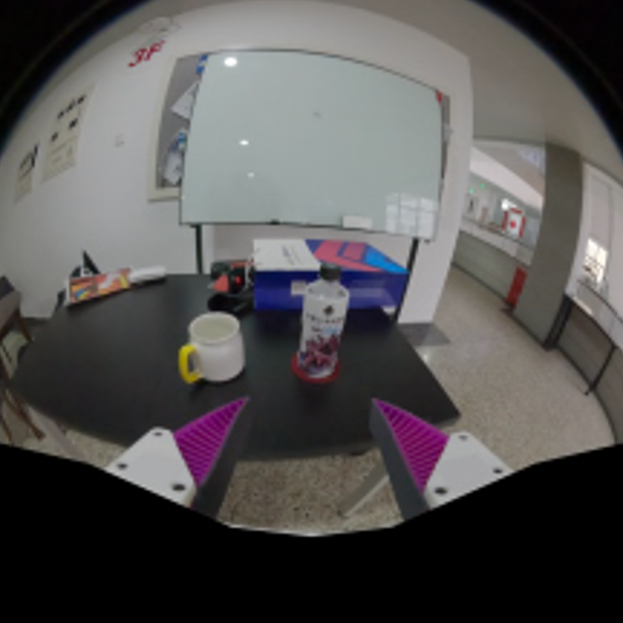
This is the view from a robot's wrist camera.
Operator: How far back from the lens is the spot at pixel <511, 206>?
Robot: Roughly 3.43 metres from the viewpoint.
Operator: Between the spot at pixel <494, 393> and the spot at pixel <468, 356>, which is further from where the shot was taken?
Robot: The spot at pixel <468, 356> is more distant.
Operator: What is the depth value of the spot at pixel <226, 151>?
Robot: Roughly 0.83 metres from the viewpoint.
Operator: Could you estimate how far the spot at pixel <154, 214> is from the camera?
Robot: Close to 1.23 metres.
Operator: Let me check the distance from the spot at pixel <485, 206> to the spot at pixel <226, 151>.
Robot: That's roughly 5.01 metres.
Operator: Is the spot at pixel <485, 206> more than 6 metres from where the picture was taken? (yes/no)
Robot: no
